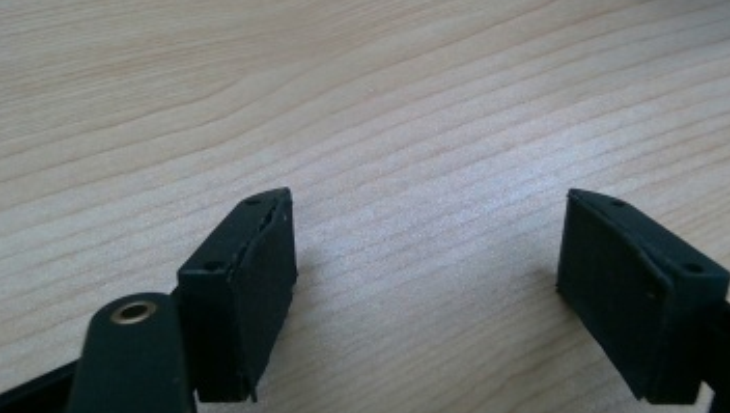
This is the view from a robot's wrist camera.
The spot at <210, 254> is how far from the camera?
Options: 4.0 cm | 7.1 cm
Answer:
7.1 cm
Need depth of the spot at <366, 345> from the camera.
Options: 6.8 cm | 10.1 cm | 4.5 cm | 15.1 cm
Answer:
10.1 cm
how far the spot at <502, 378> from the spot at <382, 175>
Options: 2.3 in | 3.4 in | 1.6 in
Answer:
2.3 in
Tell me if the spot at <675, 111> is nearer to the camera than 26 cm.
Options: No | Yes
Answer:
Yes
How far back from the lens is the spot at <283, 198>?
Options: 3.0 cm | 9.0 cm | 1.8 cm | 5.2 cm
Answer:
9.0 cm
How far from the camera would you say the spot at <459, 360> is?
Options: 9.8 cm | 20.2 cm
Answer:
9.8 cm
